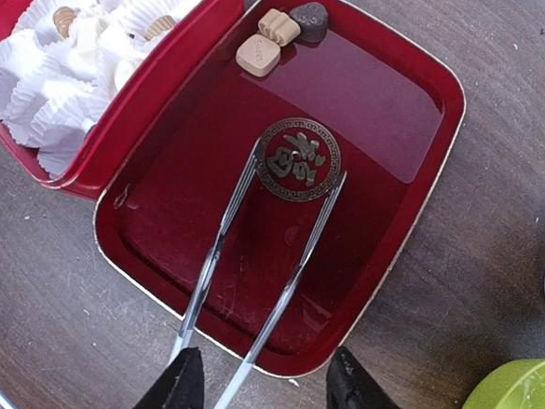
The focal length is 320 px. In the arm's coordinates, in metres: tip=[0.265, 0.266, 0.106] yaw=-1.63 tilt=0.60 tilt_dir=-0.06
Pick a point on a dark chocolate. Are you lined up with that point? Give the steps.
Dark chocolate: at (309, 16)
Where the gripper would land if lowered vertically: (264, 312)
Error right in the image ≈ 0.035 m
Error up in the image ≈ 0.195 m
Image right, in the arm's axes = (cos(yaw), sin(yaw)) = (cos(-1.63), sin(-1.63)) = (-0.059, -0.998)
Image up, in the arm's axes = (-sin(yaw), cos(yaw)) = (0.998, -0.059)
Move = error right * image right + error up * image up = 0.035 * (-0.059, -0.998) + 0.195 * (0.998, -0.059) = (0.193, -0.046) m
New position = tip + move = (0.265, 0.266) + (0.193, -0.046) = (0.458, 0.220) m
Length of the move = sqrt(0.193^2 + (-0.046)^2) = 0.198 m
Lined up (within 0.02 m)? 0.198 >= 0.02, so no
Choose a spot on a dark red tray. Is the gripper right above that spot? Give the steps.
Dark red tray: at (388, 102)
Where the gripper would land if lowered vertically: (264, 312)
Error right in the image ≈ 0.091 m
Error up in the image ≈ 0.138 m
Image right, in the arm's axes = (cos(yaw), sin(yaw)) = (cos(-1.63), sin(-1.63)) = (-0.059, -0.998)
Image up, in the arm's axes = (-sin(yaw), cos(yaw)) = (0.998, -0.059)
Move = error right * image right + error up * image up = 0.091 * (-0.059, -0.998) + 0.138 * (0.998, -0.059) = (0.132, -0.099) m
New position = tip + move = (0.265, 0.266) + (0.132, -0.099) = (0.397, 0.167) m
Length of the move = sqrt(0.132^2 + (-0.099)^2) = 0.165 m
Lined up (within 0.02 m)? 0.165 >= 0.02, so no
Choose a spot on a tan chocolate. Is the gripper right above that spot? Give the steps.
Tan chocolate: at (258, 55)
Where the gripper would land if lowered vertically: (264, 312)
Error right in the image ≈ -0.002 m
Error up in the image ≈ 0.165 m
Image right, in the arm's axes = (cos(yaw), sin(yaw)) = (cos(-1.63), sin(-1.63)) = (-0.059, -0.998)
Image up, in the arm's axes = (-sin(yaw), cos(yaw)) = (0.998, -0.059)
Move = error right * image right + error up * image up = -0.002 * (-0.059, -0.998) + 0.165 * (0.998, -0.059) = (0.165, -0.008) m
New position = tip + move = (0.265, 0.266) + (0.165, -0.008) = (0.430, 0.258) m
Length of the move = sqrt(0.165^2 + (-0.008)^2) = 0.165 m
Lined up (within 0.02 m)? 0.165 >= 0.02, so no
